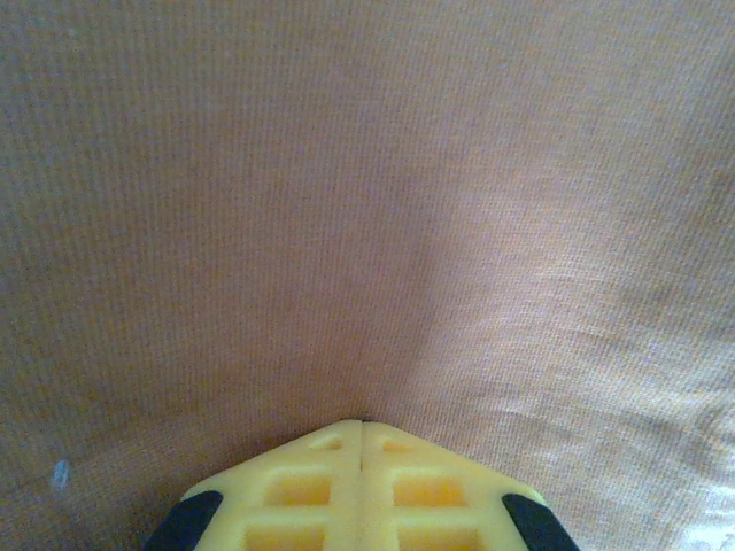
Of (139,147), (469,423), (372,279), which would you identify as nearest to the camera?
(139,147)

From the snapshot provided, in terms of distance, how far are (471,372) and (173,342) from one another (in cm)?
6.4

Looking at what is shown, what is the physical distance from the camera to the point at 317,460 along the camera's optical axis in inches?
2.94

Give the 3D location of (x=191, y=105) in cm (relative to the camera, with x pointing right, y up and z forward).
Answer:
(-2.4, 2.5, 6.4)

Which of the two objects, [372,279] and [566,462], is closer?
[372,279]

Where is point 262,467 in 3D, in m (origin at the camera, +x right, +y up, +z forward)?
(-0.016, -0.030, 0.072)

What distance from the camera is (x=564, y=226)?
0.092 m

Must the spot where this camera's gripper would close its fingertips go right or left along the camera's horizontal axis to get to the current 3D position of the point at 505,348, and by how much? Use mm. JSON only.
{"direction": "right", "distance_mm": 32}

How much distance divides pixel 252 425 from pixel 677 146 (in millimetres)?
102

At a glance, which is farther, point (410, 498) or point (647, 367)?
point (647, 367)

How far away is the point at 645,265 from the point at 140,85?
10.4cm

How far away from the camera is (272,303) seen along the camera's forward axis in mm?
83

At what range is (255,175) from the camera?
7.1 centimetres

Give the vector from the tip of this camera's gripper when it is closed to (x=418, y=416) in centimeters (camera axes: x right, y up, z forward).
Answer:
(1.3, 0.3, 1.0)

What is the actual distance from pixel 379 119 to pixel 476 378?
2.44 inches

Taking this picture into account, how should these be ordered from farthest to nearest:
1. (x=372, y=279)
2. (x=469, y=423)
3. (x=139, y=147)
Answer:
(x=469, y=423)
(x=372, y=279)
(x=139, y=147)

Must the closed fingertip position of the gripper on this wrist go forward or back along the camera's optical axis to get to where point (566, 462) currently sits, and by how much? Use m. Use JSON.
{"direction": "forward", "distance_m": 0.021}

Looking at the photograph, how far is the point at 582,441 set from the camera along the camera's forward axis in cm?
11.3

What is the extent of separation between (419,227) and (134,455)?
0.069 m

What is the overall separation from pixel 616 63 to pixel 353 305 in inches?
2.50

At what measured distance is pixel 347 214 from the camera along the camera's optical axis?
0.079 metres

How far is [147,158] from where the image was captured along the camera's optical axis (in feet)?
0.217

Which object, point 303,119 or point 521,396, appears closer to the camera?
point 303,119

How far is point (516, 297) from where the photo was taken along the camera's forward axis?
0.097 m

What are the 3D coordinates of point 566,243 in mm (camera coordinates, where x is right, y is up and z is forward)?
(43, 7, 94)

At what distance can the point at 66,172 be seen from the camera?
64 millimetres

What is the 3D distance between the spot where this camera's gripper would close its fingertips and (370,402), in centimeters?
0.9
